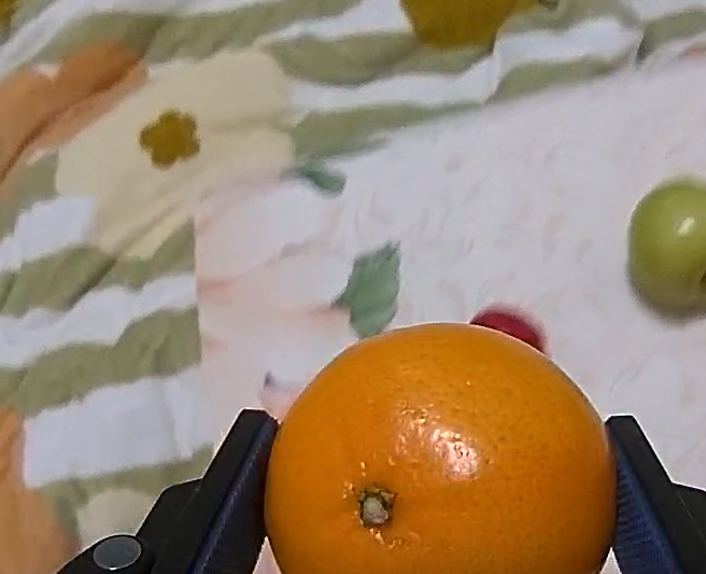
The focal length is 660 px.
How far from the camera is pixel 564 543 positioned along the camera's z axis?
87mm

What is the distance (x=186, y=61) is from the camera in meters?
0.802

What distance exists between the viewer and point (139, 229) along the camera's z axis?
2.131ft

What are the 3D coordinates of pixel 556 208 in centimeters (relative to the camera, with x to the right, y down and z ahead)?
(10.0, -3.9, 31.5)

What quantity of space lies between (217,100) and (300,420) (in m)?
0.648

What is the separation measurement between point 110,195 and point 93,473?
292 mm

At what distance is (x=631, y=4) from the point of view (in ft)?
2.298

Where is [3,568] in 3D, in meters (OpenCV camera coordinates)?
(-0.312, 0.245, 0.486)

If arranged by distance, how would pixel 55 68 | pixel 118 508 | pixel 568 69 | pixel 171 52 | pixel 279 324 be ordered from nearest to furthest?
pixel 279 324 < pixel 118 508 < pixel 568 69 < pixel 55 68 < pixel 171 52

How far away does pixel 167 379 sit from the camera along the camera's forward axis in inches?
20.60

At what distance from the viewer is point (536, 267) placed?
0.298 meters

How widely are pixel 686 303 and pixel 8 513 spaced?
1.809 feet

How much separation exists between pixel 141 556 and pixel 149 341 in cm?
49.3

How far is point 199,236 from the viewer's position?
14.10 inches

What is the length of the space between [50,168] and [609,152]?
60.9cm

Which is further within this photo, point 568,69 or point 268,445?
point 568,69

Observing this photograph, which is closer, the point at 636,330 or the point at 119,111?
the point at 636,330

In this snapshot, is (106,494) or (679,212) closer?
(679,212)

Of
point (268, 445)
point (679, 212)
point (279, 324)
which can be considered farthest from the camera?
point (279, 324)

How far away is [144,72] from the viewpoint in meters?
0.801

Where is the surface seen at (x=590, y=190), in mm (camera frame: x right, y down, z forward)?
(119, -49, 318)

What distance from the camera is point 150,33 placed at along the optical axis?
0.798 meters

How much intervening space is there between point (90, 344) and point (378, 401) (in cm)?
54.1
